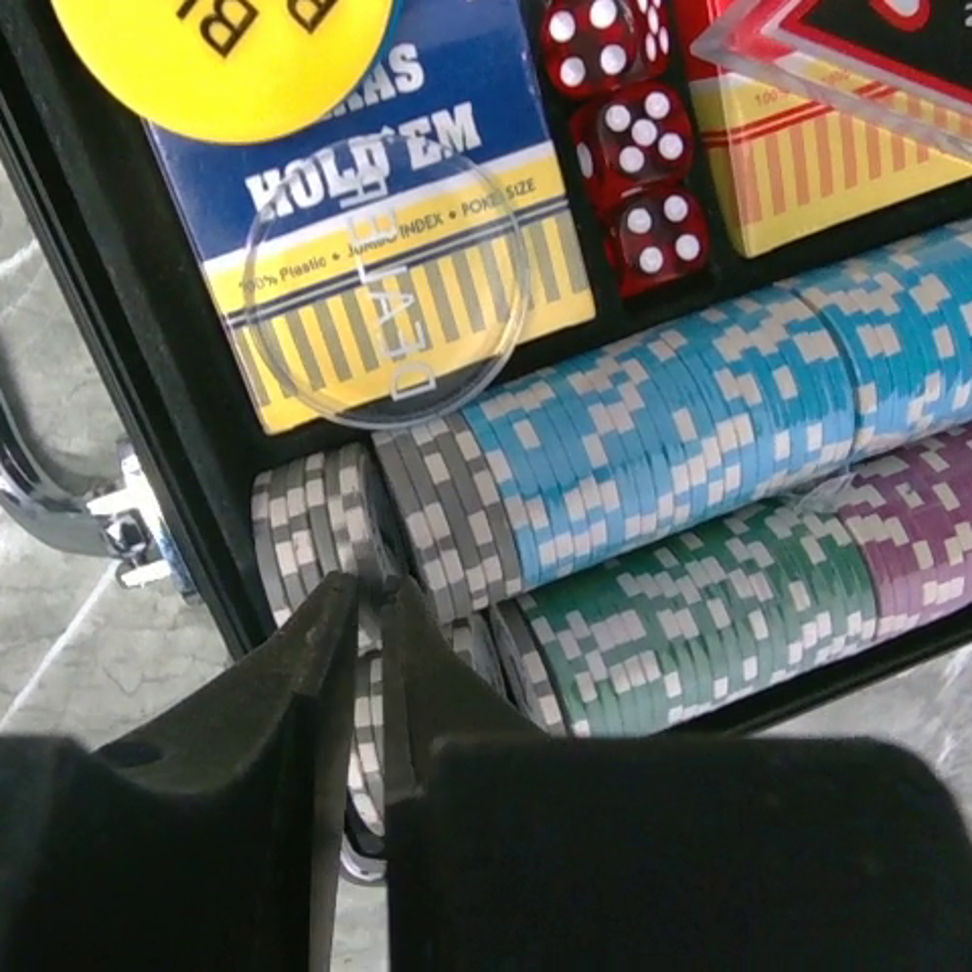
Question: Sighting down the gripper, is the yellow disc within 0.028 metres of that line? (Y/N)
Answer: N

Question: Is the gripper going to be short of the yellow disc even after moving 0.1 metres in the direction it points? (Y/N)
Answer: N

